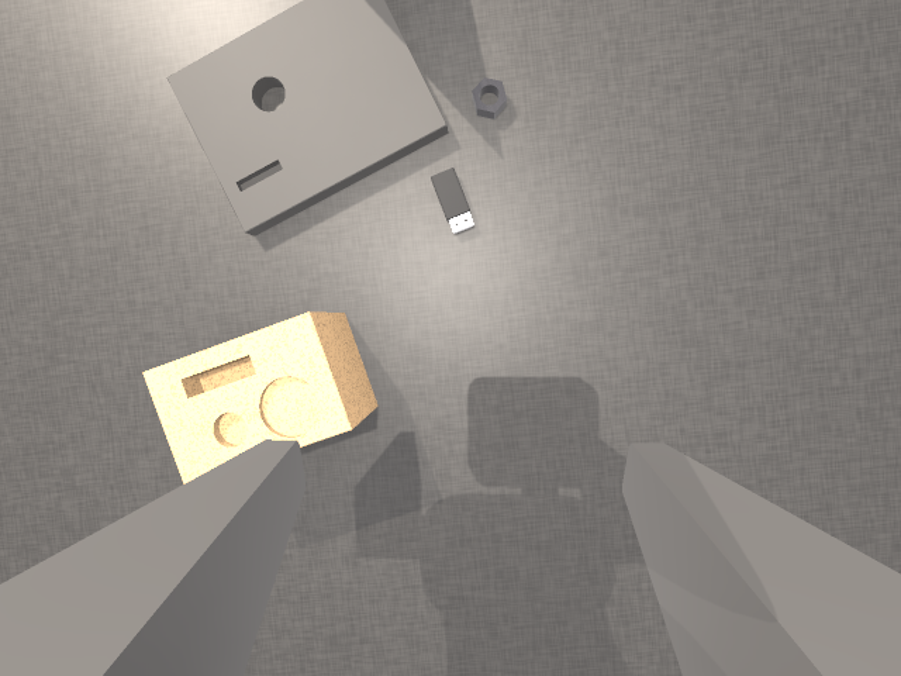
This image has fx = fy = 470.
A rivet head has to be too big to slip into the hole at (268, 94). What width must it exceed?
approx. 2.2 centimeters

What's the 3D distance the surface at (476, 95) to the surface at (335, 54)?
approx. 9.0 centimeters

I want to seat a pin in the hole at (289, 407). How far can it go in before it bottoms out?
approx. 0.4 centimeters

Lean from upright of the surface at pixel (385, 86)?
approx. 90 deg

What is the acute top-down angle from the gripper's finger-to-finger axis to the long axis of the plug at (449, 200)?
approx. 68 deg

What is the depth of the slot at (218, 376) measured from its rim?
approx. 1.6 centimeters

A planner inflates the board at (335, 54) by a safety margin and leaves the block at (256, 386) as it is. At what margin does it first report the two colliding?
approx. 6.8 centimeters

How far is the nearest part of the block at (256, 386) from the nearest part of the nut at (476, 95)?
approx. 15.2 centimeters

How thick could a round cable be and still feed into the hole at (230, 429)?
approx. 1.9 centimeters

